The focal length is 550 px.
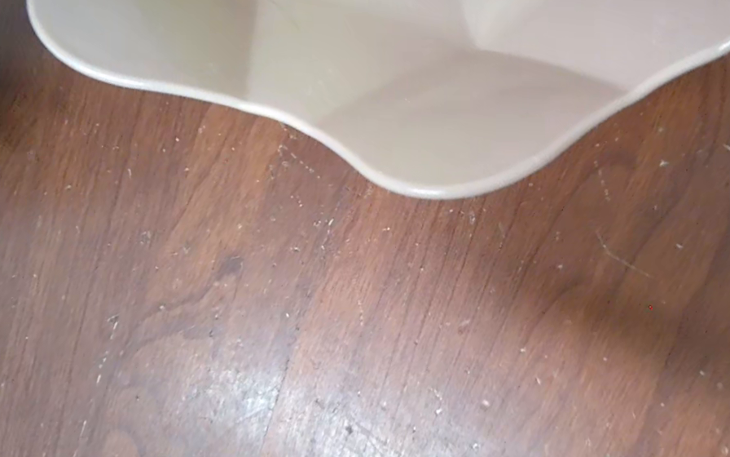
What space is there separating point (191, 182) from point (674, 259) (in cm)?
16.4

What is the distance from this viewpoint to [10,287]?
239mm

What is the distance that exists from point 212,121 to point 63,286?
8.7cm

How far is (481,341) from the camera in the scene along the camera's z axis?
171mm

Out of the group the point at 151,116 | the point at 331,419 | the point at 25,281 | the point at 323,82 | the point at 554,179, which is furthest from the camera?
the point at 25,281

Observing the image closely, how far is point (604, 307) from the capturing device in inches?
6.19

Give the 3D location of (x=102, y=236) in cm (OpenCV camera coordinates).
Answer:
(-9.6, 0.3, 22.3)

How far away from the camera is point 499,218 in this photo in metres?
0.168

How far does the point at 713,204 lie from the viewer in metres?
0.145

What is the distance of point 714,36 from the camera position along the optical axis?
0.100 metres

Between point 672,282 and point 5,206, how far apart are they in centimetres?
24.7

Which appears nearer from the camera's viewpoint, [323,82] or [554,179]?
[323,82]

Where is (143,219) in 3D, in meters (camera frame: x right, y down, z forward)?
(-0.079, -0.003, 0.216)

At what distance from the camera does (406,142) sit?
119 millimetres

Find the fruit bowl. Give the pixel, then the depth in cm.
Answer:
(365,0), 16.1 cm

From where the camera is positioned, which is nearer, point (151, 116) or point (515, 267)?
point (515, 267)

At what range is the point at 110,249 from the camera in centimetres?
22.2

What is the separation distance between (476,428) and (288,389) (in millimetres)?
66
